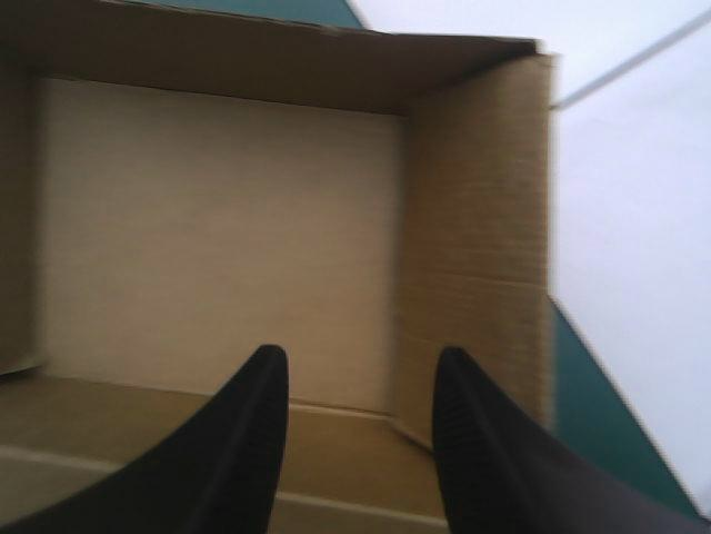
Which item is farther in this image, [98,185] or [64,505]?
[98,185]

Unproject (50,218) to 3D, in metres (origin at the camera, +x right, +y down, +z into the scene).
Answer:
(-0.180, -0.013, 0.327)

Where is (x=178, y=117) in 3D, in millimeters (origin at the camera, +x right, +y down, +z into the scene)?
(-106, -74, 331)

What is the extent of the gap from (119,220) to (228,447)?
0.280m

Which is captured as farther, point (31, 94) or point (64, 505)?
point (31, 94)

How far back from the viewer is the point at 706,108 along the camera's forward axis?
1.128ft

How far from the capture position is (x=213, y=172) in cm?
32.8

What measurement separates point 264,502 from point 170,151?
10.52 inches

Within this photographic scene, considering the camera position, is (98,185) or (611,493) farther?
(98,185)

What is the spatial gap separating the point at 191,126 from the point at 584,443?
0.296 meters

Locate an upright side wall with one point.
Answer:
(478, 223)

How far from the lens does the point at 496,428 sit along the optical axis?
86 millimetres

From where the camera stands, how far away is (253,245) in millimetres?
325

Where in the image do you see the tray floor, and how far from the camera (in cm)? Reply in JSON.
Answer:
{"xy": [222, 223], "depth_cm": 32.6}

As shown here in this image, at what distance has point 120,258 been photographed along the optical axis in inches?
12.83

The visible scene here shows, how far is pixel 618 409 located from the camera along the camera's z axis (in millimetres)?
321

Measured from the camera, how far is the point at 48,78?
0.331 m

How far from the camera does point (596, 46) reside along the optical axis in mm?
347

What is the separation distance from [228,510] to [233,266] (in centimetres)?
26.0
